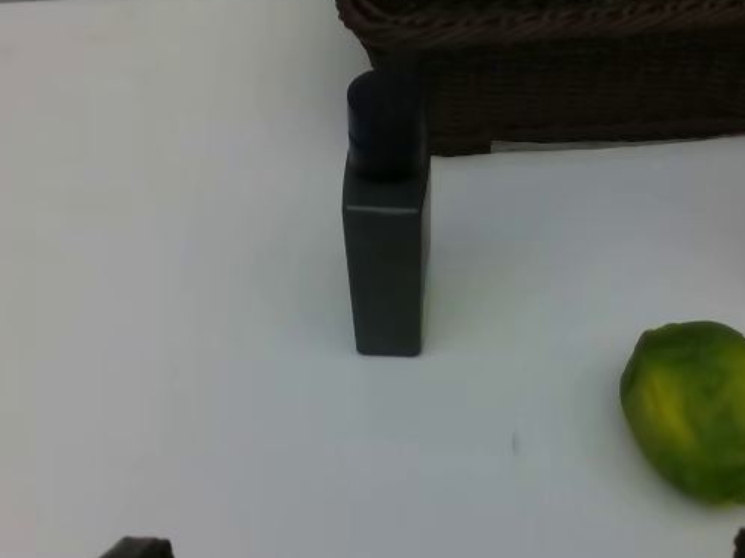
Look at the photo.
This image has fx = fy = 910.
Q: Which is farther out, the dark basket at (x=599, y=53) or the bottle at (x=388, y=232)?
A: dark basket
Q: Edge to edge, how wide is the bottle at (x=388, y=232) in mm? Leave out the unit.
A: 35
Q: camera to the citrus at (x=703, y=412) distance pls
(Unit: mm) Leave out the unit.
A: 379
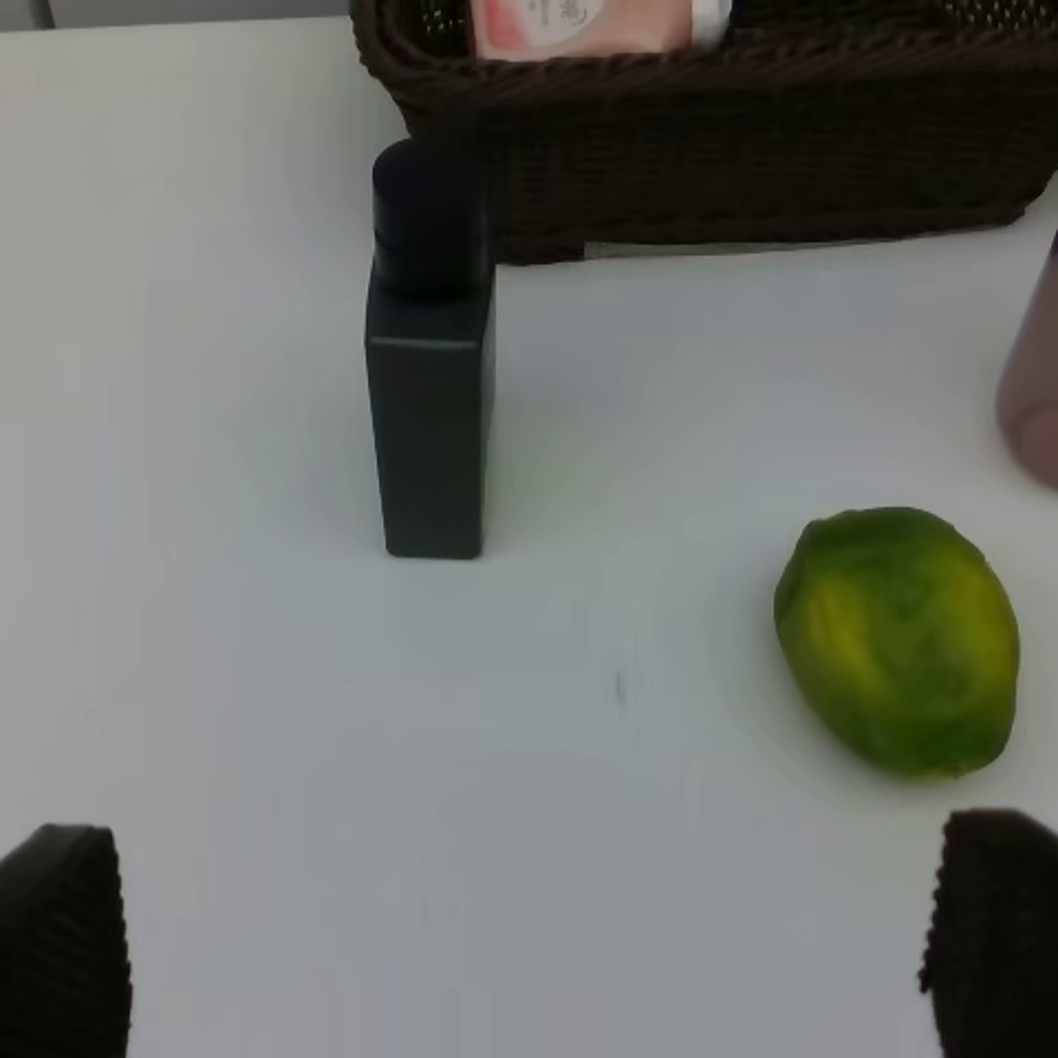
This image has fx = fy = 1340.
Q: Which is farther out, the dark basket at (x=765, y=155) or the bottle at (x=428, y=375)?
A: dark basket
